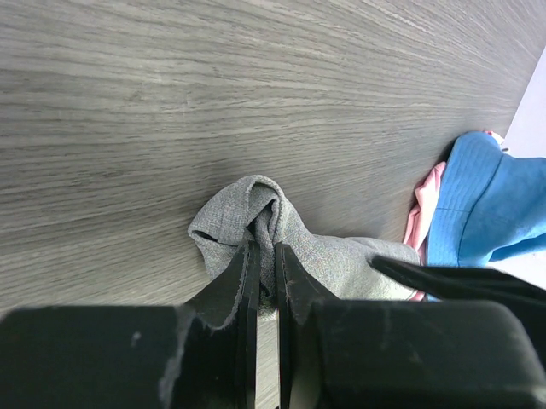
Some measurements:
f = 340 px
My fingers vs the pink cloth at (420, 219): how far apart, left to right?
16.7 cm to the right

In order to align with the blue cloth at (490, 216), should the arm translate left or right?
right

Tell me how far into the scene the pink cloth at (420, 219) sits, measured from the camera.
36.9 cm

